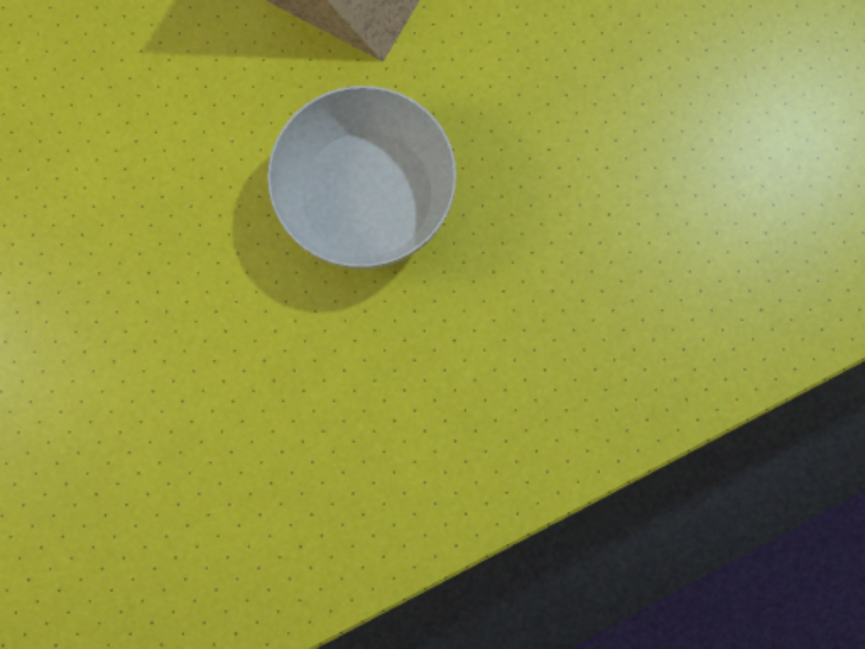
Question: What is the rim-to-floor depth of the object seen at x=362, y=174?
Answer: Approximately 0.032 m.

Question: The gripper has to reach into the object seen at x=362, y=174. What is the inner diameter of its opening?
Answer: Approximately 0.096 m.

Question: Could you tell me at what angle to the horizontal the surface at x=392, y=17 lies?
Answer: Approximately 51°.

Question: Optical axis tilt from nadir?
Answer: Approximately 9°.

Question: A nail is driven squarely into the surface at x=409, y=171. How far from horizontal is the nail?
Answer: Approximately 90°.

